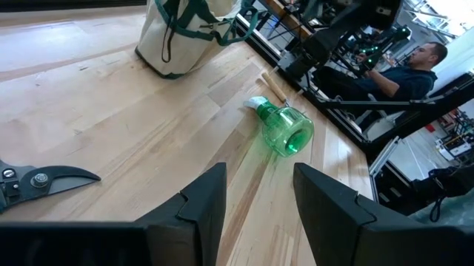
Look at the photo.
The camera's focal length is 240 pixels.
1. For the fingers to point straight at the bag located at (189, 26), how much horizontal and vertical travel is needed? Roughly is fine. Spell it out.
Eighty-three millimetres left; eighty-five millimetres up
